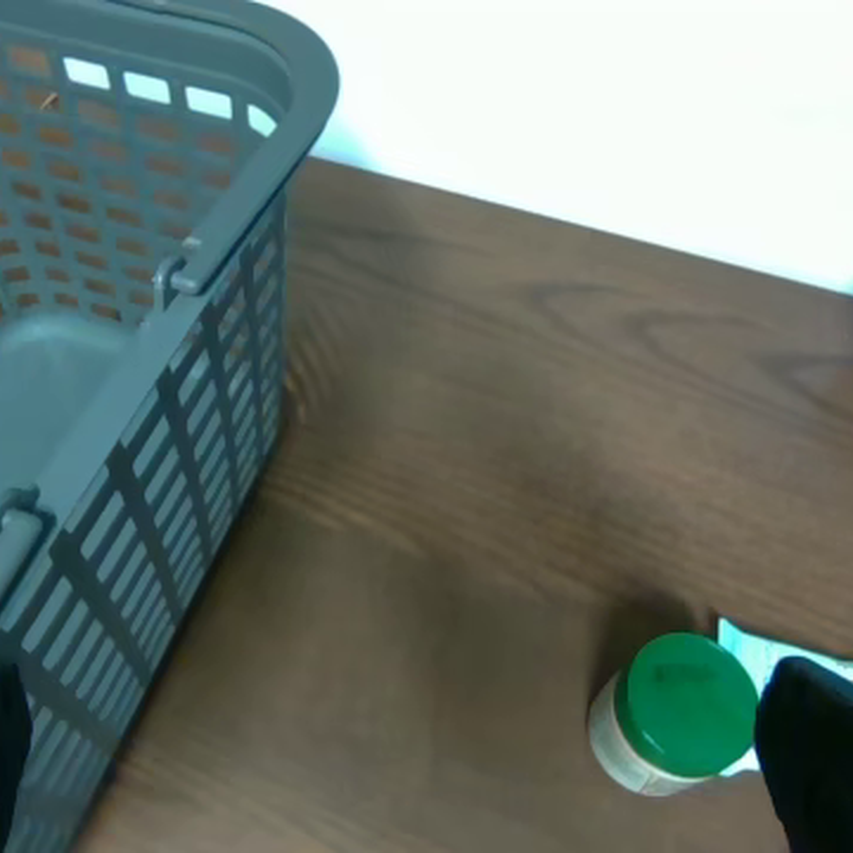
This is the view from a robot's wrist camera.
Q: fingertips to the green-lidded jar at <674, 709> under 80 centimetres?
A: yes
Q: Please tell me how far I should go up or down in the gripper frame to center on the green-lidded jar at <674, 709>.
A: down by 21.7 centimetres
